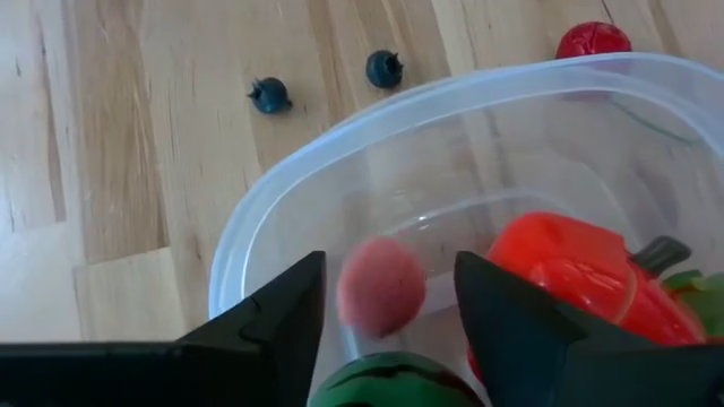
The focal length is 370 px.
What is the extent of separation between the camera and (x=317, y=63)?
0.503ft

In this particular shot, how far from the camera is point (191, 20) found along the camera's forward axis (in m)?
0.161

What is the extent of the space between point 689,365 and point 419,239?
4.13 inches

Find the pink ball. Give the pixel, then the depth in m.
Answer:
(380, 286), 0.127 m

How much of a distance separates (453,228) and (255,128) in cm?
9.1

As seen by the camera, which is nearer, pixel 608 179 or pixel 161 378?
pixel 161 378

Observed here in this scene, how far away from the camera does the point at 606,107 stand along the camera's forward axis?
14.3 cm

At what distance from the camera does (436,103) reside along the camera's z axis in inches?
5.72

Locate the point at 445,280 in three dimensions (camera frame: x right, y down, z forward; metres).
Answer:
(0.031, 0.029, 0.141)

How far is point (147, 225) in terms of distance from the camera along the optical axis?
153 mm

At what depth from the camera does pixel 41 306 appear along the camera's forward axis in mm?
152

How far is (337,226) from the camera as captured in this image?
0.145 m

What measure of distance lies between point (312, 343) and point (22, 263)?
15.0 cm

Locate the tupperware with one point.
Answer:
(338, 180)

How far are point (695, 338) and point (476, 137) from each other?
0.301 feet

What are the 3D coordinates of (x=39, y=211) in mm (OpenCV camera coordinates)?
(-141, 2, 157)

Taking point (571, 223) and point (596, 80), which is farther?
point (596, 80)

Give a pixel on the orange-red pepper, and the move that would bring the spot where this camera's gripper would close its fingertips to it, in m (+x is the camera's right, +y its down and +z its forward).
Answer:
[577,271], offset (0.039, -0.004, -0.026)

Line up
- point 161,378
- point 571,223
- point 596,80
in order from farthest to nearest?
point 596,80, point 571,223, point 161,378

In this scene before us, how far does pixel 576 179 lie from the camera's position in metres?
0.142
